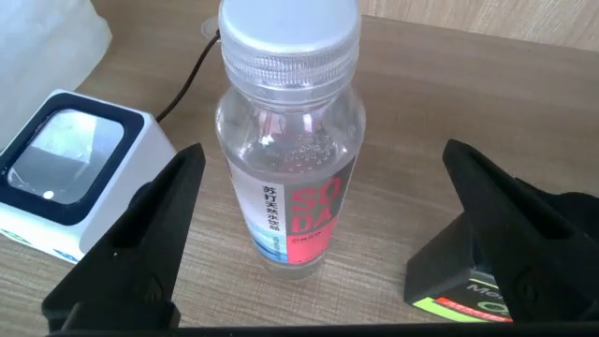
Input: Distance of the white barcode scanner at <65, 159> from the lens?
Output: The depth of the white barcode scanner at <65, 159> is 22.0 centimetres.
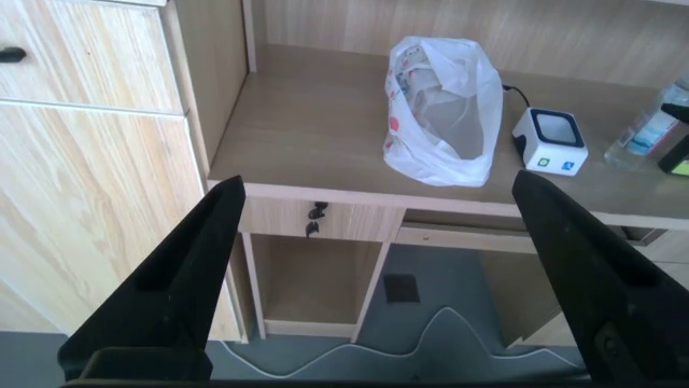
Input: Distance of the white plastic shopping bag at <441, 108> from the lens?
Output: The depth of the white plastic shopping bag at <441, 108> is 64.6 centimetres.
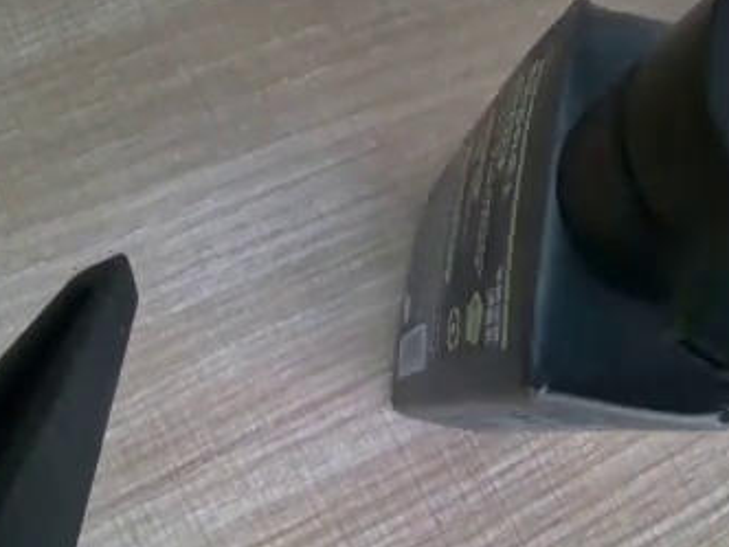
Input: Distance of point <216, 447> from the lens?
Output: The depth of point <216, 447> is 18.9 centimetres.
